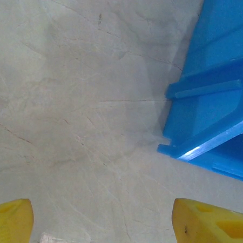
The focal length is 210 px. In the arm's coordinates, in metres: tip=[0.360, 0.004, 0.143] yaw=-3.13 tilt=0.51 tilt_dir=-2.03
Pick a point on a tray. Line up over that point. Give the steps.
Tray: pixel (222, 97)
Where the gripper would land: (71, 165)
Error right in the picture: about 0.099 m
Error up in the picture: about 0.057 m
Picture right, in the arm's axes = (cos(yaw), sin(yaw)) = (cos(-3.13), sin(-3.13)) = (-1.000, -0.012)
Picture up, in the arm's axes = (-sin(yaw), cos(yaw)) = (0.012, -1.000)
Move = error right * picture right + error up * picture up = 0.099 * (-1.000, -0.012) + 0.057 * (0.012, -1.000) = (-0.098, -0.058) m
Target = tip + move = (0.360, 0.004) + (-0.098, -0.058) = (0.262, -0.054) m
Length of the move = sqrt((-0.098)^2 + (-0.058)^2) = 0.114 m
Lined up to begin with (within 0.02 m)? 0.114 >= 0.02, so no
